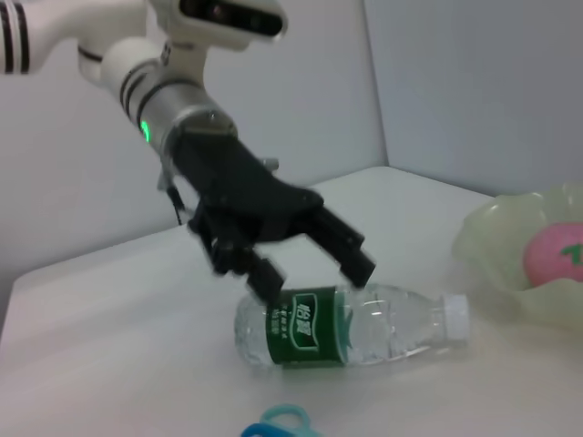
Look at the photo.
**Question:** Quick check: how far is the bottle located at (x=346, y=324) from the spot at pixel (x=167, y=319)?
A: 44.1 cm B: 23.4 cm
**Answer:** B

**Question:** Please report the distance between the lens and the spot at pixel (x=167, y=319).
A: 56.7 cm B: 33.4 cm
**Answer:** A

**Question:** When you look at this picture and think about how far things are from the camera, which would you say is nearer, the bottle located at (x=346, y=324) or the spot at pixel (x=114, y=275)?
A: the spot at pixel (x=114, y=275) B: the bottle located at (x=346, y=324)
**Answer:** B

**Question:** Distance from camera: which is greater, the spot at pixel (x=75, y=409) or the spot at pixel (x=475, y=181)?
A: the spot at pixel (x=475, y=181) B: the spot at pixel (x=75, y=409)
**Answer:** A

